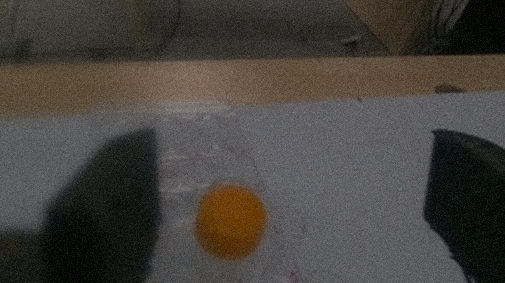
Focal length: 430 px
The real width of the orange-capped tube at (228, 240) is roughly 0.8 inches.
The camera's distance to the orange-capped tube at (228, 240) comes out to 4.9 inches.
